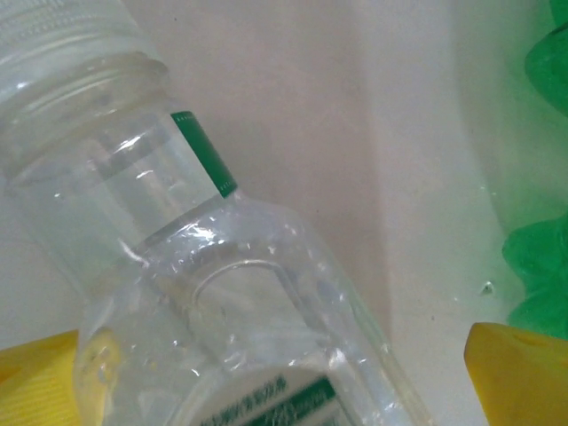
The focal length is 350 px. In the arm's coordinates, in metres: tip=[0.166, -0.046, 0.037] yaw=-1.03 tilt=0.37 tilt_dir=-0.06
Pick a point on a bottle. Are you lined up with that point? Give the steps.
Bottle: at (225, 319)
Going straight down, the gripper lands at: (284, 330)
Gap right in the image ≈ -0.016 m
Gap up in the image ≈ 0.005 m
Image right, in the arm's axes = (cos(yaw), sin(yaw)) = (cos(-1.03), sin(-1.03)) = (0.515, -0.857)
Image up, in the arm's axes = (-sin(yaw), cos(yaw)) = (0.857, 0.515)
Move = gap right × image right + gap up × image up = -0.016 × (0.515, -0.857) + 0.005 × (0.857, 0.515) = (-0.004, 0.016) m
Target = tip + move = (0.166, -0.046) + (-0.004, 0.016) = (0.162, -0.030) m
Length of the move = √((-0.004)² + 0.016²) = 0.016 m
Lined up (within 0.02 m)? 0.016 < 0.02, so yes
